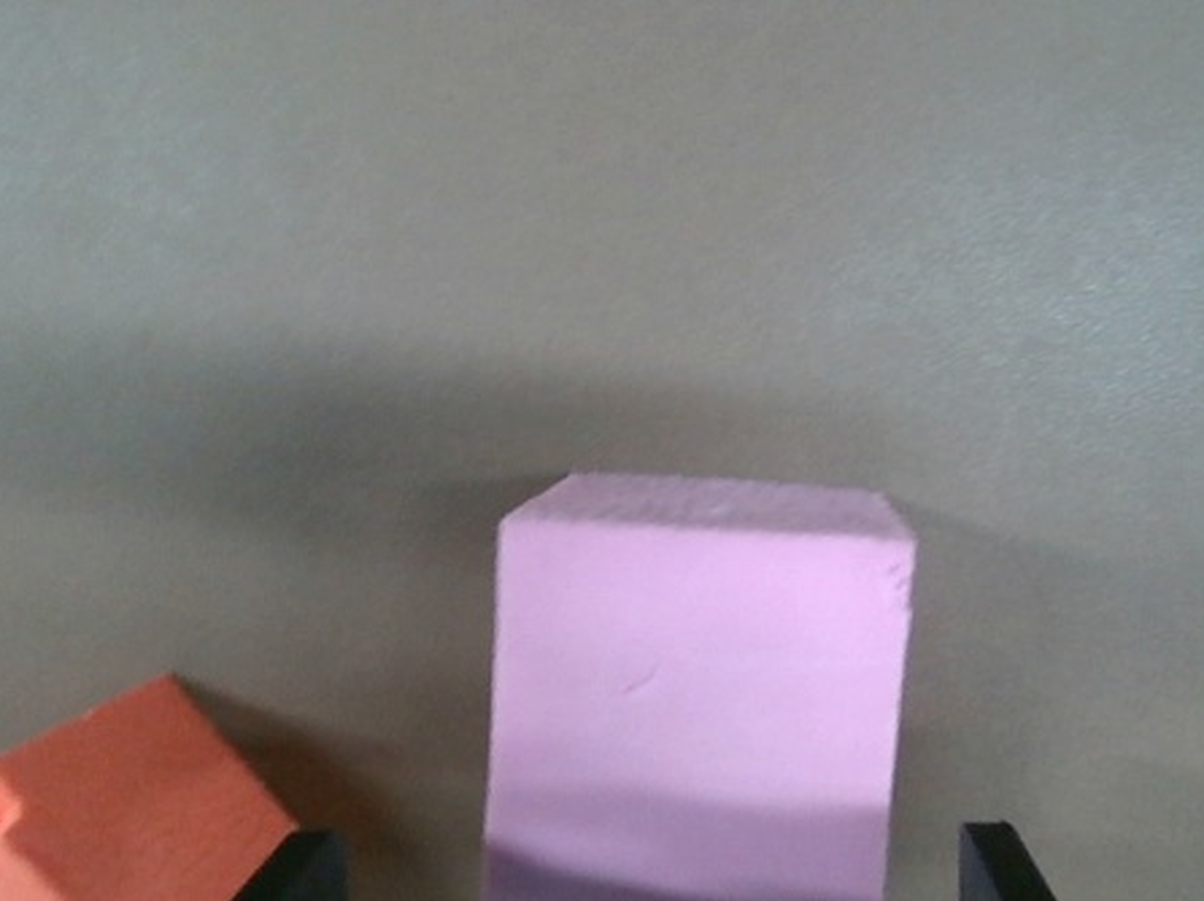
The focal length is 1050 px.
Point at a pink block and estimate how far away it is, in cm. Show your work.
Position in the image: (703, 632)
Endpoints: (496, 695), (897, 727)
Size in the image = sqrt((897 - 496)^2 + (727 - 695)^2) = 402 px
Real size: about 5.9 cm
Depth = focal length * real size / size in the image = 1050 * 5.9 / 402 = 15.4 cm
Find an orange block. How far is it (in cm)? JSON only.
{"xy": [98, 845], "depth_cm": 17.4}
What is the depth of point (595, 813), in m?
0.155
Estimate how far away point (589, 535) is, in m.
0.151
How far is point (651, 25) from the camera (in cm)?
20.1
